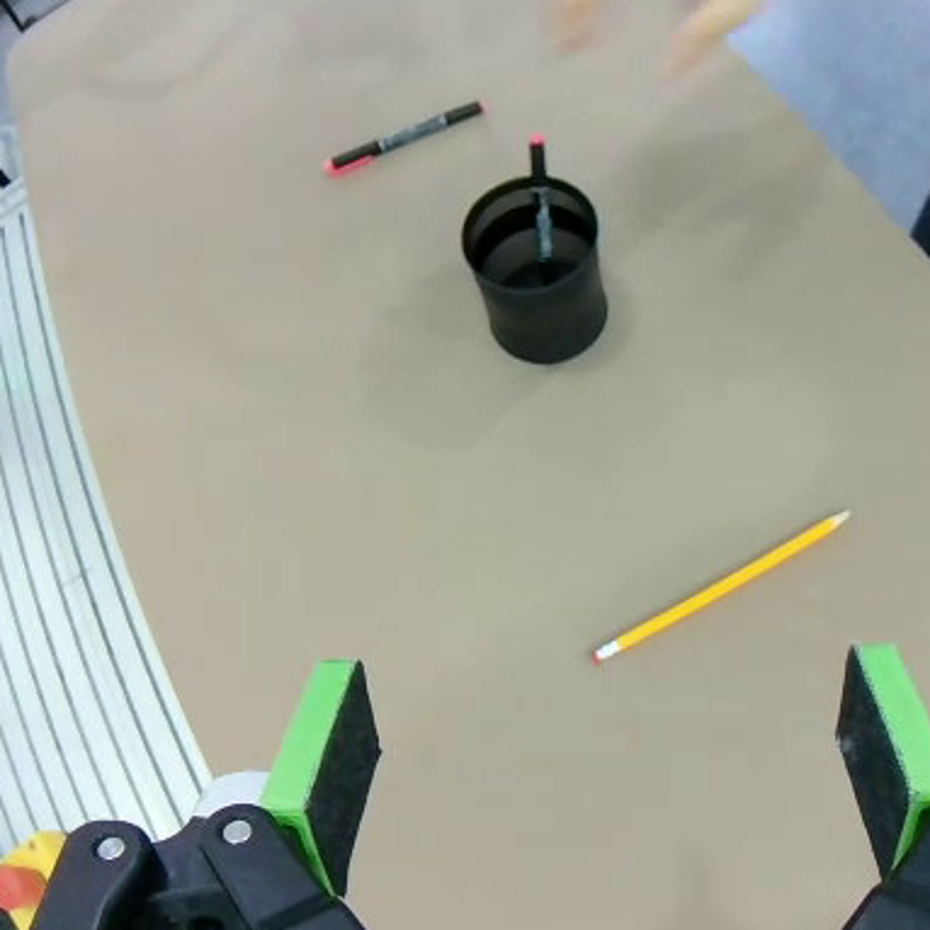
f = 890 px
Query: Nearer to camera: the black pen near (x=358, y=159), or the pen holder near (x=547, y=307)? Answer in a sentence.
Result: Comparing the black pen near (x=358, y=159) and the pen holder near (x=547, y=307), the smaller distance from the camera belongs to the pen holder.
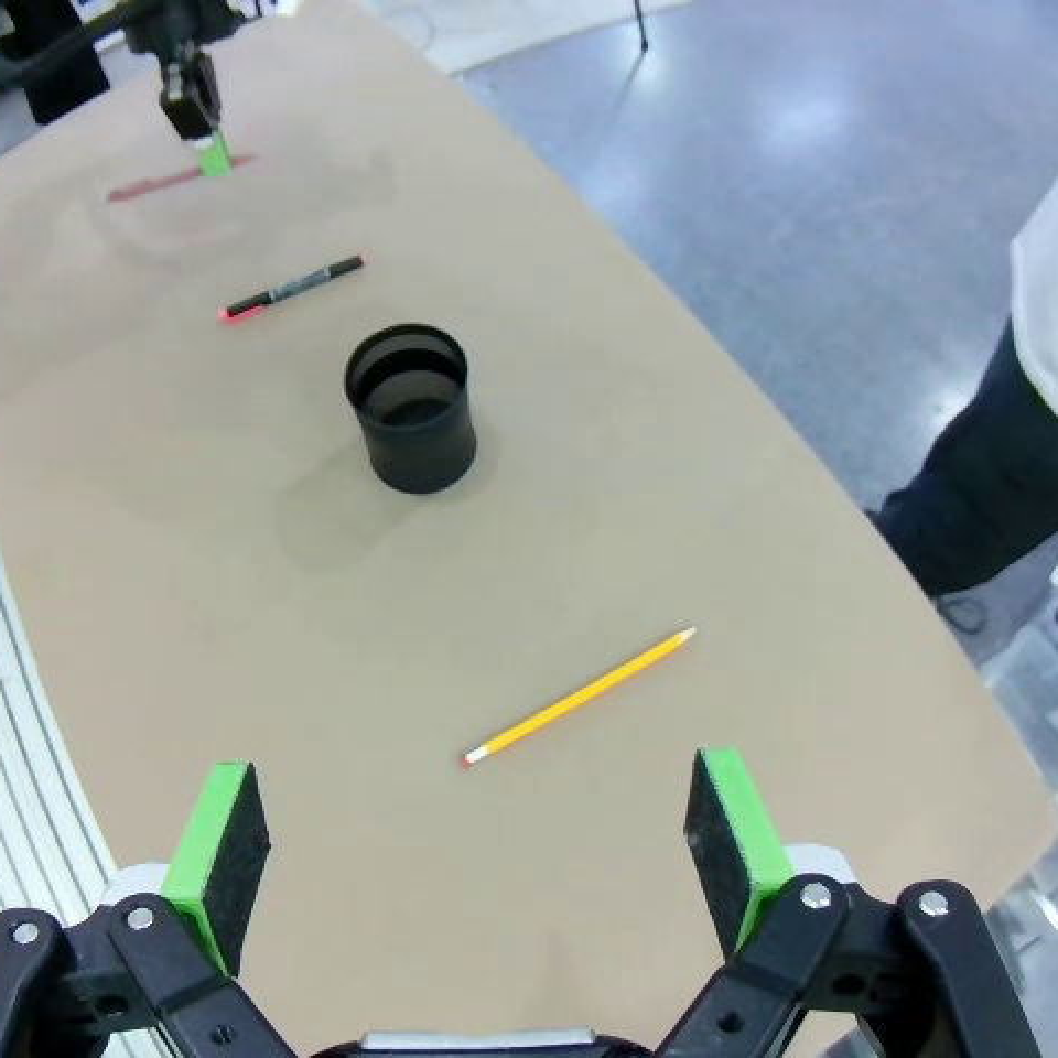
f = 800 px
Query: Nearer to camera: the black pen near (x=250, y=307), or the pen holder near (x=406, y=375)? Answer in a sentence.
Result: Comparing the black pen near (x=250, y=307) and the pen holder near (x=406, y=375), the smaller distance from the camera belongs to the pen holder.
